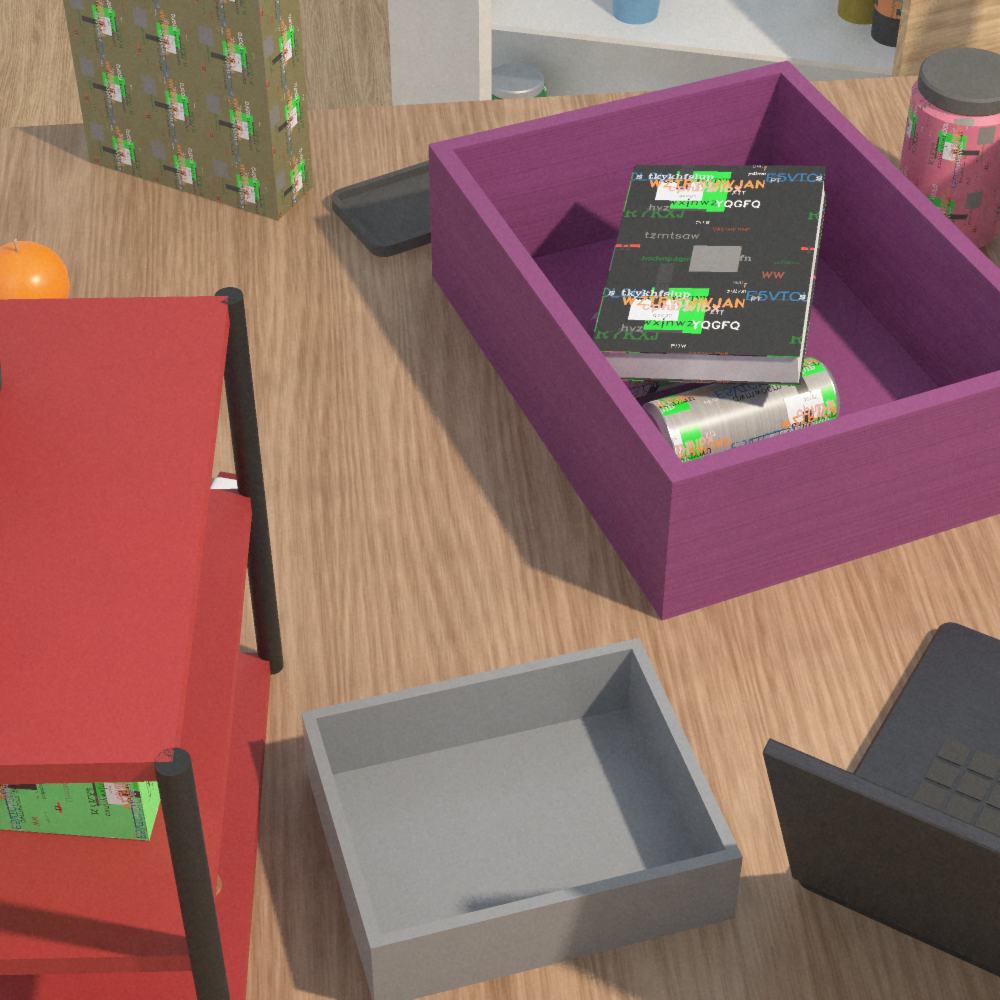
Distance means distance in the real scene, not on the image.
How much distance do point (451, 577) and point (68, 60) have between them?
6.332 ft

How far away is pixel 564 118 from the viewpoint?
150.5 centimetres

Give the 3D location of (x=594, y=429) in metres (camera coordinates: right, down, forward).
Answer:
(0.062, -0.046, 1.313)

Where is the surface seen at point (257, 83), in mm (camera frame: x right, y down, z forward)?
(-184, -317, 1533)

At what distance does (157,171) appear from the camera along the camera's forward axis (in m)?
1.645

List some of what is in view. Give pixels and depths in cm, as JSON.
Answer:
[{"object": "can", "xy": [743, 412], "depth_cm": 136.7}, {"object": "book", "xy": [713, 274], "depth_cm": 138.8}]

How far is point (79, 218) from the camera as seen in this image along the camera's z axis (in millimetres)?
1619

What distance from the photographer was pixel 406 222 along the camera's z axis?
1609 millimetres

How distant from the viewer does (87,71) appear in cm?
161.1

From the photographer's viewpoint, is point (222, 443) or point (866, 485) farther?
point (222, 443)

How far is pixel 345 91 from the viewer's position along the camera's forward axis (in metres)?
2.946

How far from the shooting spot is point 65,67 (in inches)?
117.92

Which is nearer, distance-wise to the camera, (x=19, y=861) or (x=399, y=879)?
(x=19, y=861)

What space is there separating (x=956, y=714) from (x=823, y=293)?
43.2 cm

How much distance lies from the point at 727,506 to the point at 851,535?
114 millimetres

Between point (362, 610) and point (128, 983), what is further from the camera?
point (362, 610)

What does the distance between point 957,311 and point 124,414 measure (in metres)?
0.656

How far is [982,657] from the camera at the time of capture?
125.3cm
